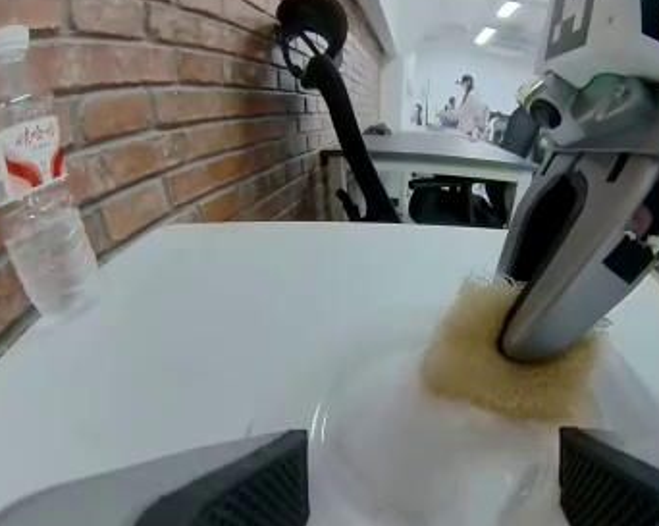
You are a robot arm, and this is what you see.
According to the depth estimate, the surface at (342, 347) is 6.5 inches from the camera.
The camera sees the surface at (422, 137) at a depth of 62.1 inches.
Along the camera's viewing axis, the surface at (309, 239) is 12.2 inches out.
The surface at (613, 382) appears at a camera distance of 3.9 inches.
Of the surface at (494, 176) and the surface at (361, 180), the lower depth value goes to the surface at (361, 180).
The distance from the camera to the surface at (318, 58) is 19.5 inches.
